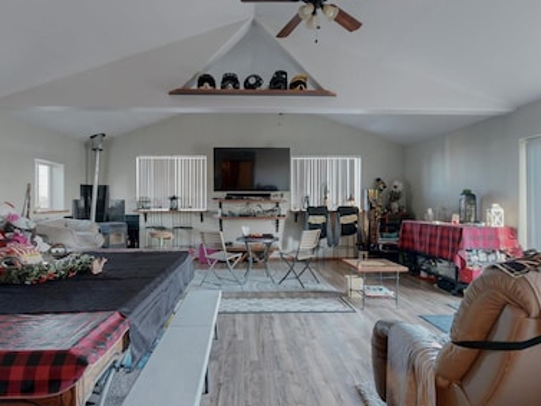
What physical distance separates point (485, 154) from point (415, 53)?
83.7 inches

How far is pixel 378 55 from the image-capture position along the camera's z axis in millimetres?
4343

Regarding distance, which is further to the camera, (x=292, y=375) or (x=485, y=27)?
(x=485, y=27)

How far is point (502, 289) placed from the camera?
3.75ft

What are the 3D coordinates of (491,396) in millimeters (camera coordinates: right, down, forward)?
(738, 652, 1200)

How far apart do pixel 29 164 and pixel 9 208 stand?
4.68 feet

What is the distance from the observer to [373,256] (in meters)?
6.85

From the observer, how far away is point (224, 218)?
23.3ft

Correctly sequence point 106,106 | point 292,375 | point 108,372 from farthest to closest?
point 106,106, point 292,375, point 108,372

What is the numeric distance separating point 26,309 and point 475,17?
4.05m

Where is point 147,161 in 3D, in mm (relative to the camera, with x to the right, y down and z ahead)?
(-2637, -880, 7131)

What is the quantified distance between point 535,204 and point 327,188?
361 cm

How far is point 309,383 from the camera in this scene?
2.41 m

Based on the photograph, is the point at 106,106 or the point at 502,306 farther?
the point at 106,106

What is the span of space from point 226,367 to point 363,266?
2283 mm

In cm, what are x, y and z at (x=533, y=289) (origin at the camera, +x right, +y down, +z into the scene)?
(79, 26, 109)

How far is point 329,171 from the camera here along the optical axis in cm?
743

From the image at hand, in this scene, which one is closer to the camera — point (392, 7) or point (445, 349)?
point (445, 349)

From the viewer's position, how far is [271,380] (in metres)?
2.44

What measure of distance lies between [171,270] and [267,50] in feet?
12.5

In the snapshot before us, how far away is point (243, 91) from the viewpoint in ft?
13.7

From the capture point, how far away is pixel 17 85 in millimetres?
3830

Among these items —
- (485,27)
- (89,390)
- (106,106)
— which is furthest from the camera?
(106,106)
